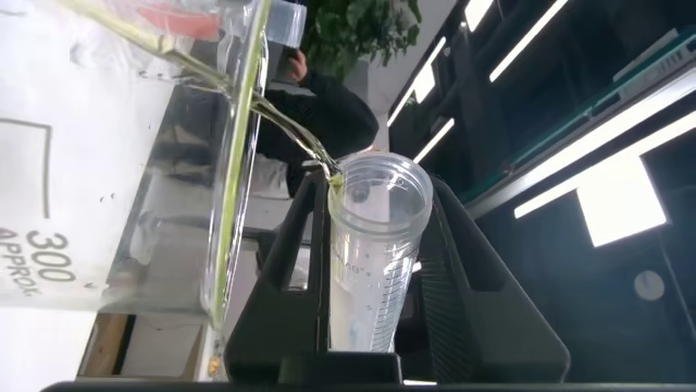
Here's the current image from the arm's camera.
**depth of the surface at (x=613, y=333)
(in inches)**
110.1

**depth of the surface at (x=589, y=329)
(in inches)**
117.7

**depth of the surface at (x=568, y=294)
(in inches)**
127.0

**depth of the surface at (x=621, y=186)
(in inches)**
96.9

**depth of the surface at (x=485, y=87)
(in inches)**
178.2

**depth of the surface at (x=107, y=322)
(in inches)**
89.7

